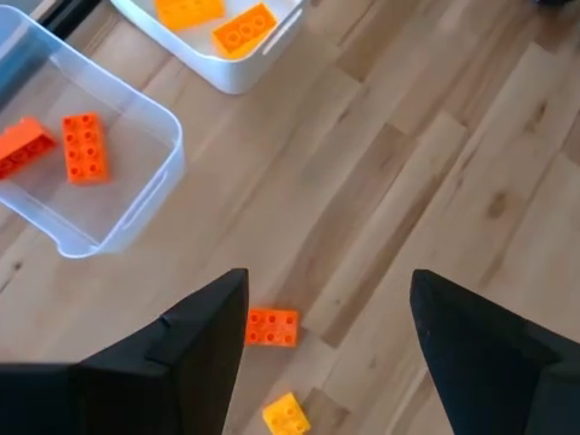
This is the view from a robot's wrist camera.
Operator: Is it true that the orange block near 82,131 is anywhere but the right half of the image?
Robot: Yes
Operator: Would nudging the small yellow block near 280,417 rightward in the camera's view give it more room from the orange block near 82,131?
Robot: Yes
